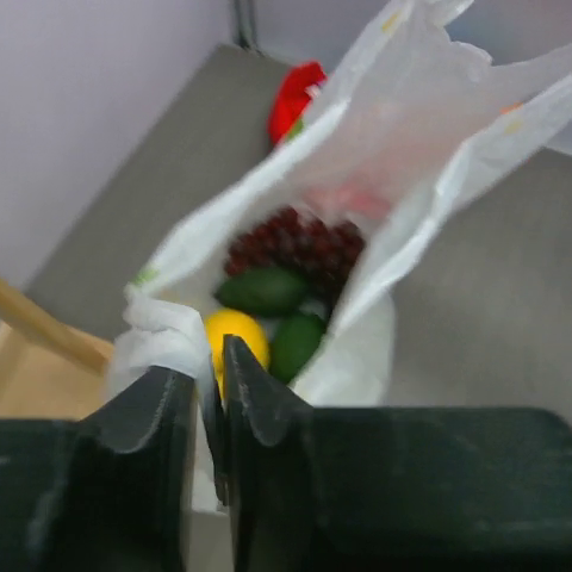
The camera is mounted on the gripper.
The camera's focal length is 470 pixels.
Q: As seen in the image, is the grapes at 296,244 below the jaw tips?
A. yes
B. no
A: B
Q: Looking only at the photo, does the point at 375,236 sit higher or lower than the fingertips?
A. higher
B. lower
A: A
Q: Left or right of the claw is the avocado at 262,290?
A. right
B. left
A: A
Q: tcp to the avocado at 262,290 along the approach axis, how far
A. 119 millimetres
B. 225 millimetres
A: B
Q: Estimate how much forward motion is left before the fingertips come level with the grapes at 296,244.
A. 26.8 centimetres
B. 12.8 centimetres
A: A
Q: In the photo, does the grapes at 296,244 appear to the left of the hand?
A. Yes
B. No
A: B
